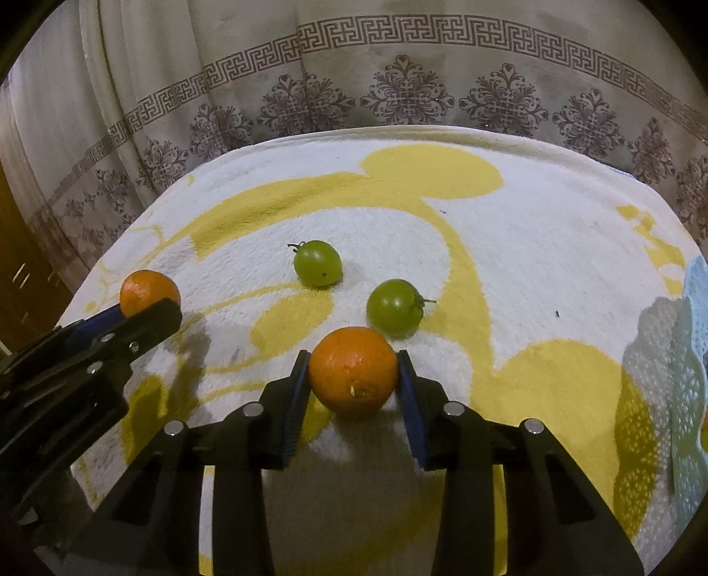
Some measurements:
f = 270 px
**Question:** Does the green tomato at <318, 262> surpass 0.05 metres in width?
**Answer:** nope

**Question:** distance camera the green tomato at <318, 262>
Give it in m.
**Answer:** 0.162 metres

